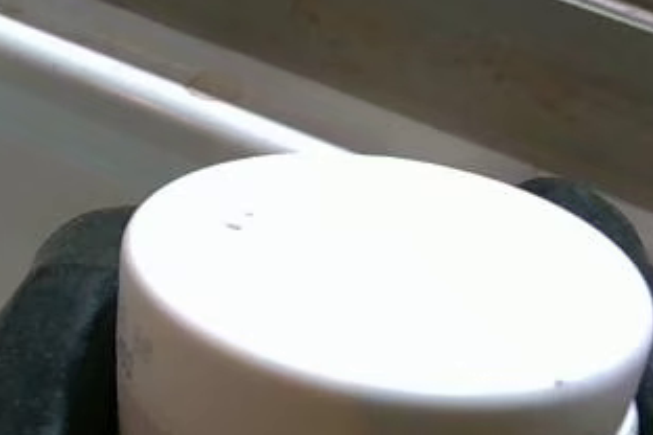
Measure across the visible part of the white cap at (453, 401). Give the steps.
Real size ≈ 3.6 cm
Opposite edges: (121, 365), (634, 422)
Size in pixels = √((634 - 121)² + (422 - 365)²) = 516 px
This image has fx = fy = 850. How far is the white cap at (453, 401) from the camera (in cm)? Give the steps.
Depth = focal length · real size / size in pixels = 850 · 3.6 / 516 = 5.9 cm
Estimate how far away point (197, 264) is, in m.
0.061
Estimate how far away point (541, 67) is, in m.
0.164
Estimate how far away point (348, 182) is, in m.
0.075
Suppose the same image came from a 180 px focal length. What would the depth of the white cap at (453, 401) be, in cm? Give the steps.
Depth = focal length · real size / size in pixels = 180 · 3.6 / 516 = 1.3 cm
